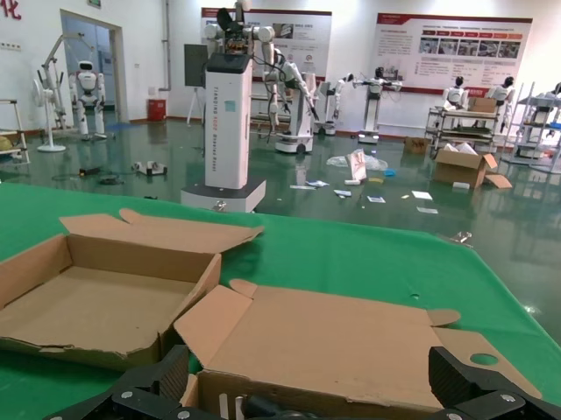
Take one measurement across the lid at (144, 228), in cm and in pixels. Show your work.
Actual size ≈ 30.7 cm
Edges: (62, 217), (246, 242)
Size in pixels = √((246 − 62)² + (242 − 217)²) = 186 px
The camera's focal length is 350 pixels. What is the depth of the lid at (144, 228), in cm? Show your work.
Distance = focal length × actual size ÷ size in pixels = 350 × 30.7 ÷ 186 = 57.8 cm
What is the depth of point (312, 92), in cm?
545.2
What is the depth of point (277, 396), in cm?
28.1
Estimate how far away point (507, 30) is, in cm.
603.7
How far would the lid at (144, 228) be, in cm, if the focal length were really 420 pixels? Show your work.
Distance = focal length × actual size ÷ size in pixels = 420 × 30.7 ÷ 186 = 69.3 cm
